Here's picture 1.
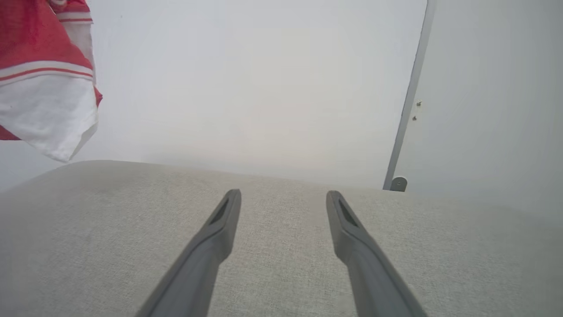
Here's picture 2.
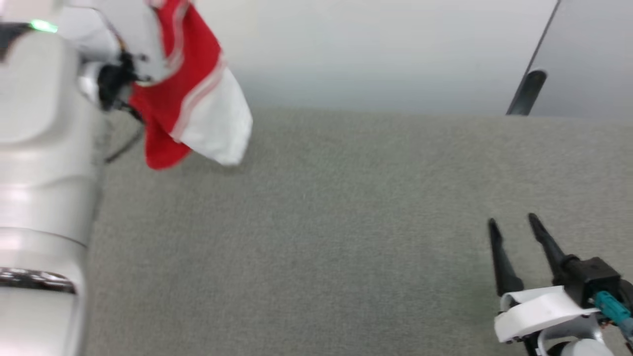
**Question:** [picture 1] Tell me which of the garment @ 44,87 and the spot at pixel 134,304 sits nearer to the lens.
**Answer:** spot at pixel 134,304

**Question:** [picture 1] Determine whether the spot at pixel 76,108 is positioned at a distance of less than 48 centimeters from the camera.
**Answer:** yes

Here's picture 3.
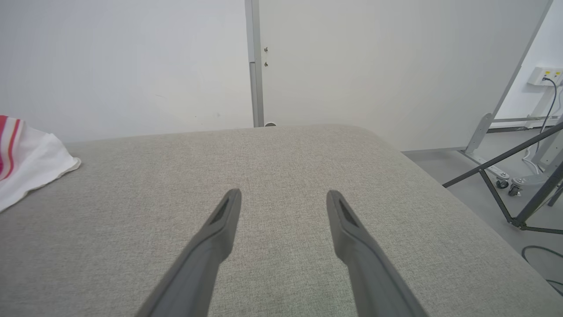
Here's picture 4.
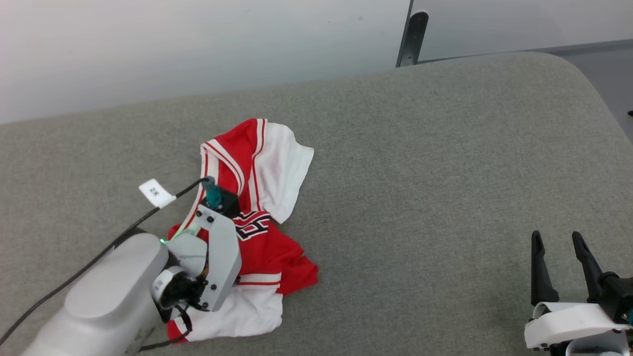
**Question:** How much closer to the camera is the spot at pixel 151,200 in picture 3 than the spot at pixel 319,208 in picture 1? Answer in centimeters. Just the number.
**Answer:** 9.7

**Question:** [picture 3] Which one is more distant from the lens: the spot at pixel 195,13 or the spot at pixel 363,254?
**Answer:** spot at pixel 195,13

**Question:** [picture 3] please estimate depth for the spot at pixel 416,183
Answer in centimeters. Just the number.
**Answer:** 30.5

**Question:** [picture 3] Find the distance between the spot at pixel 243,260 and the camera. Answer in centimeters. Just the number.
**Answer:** 18.7

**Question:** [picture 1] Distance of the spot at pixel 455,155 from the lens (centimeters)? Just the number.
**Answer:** 59.0

